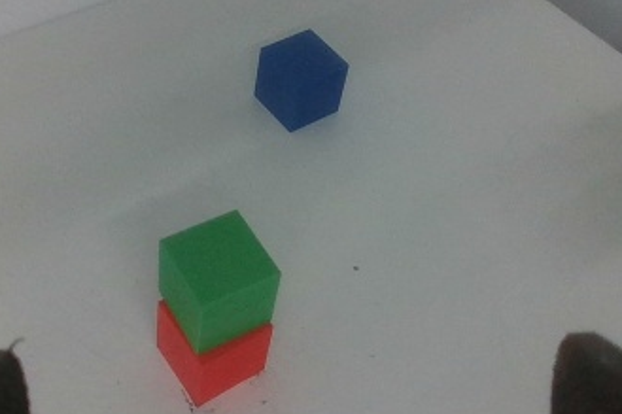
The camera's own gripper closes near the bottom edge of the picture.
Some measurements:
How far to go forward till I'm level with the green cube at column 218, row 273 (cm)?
30.3 centimeters

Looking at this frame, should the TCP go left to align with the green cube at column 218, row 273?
yes

